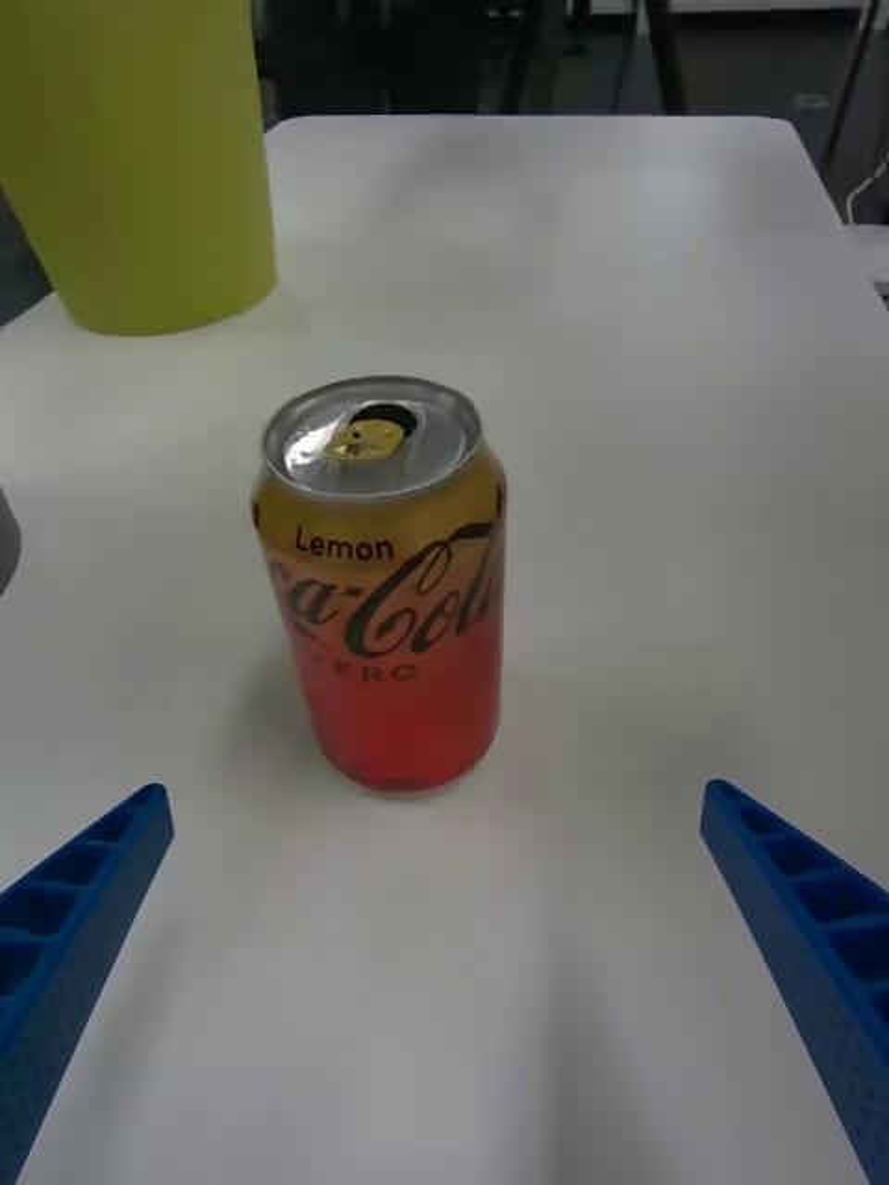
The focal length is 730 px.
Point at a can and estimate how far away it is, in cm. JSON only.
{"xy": [384, 541], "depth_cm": 16.5}
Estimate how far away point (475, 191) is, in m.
0.691
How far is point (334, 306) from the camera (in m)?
0.524
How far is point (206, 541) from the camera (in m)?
0.346
